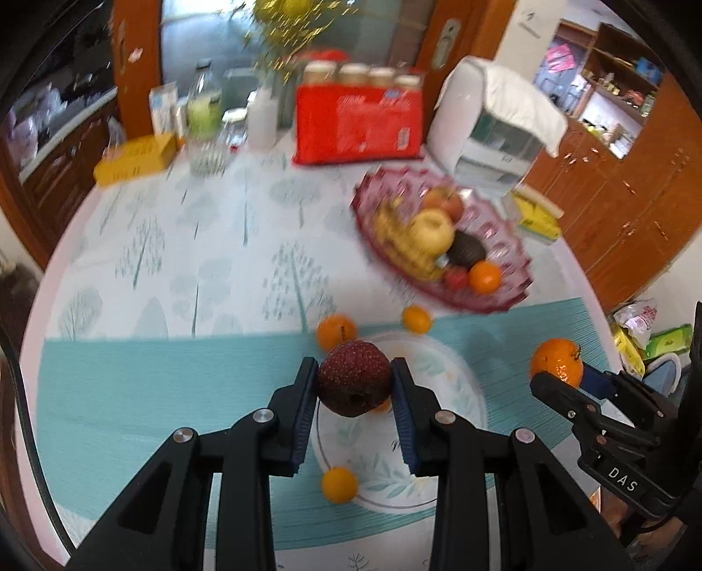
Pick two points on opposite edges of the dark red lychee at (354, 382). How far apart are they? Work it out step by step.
Physical size ≈ 3.4 cm
Edge pixels: (353, 340), (356, 417)
Apparent size = √((356 − 353)² + (417 − 340)²) = 77 px
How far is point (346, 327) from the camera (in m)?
0.27
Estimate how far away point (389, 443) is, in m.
0.24
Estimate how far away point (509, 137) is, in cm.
44.8
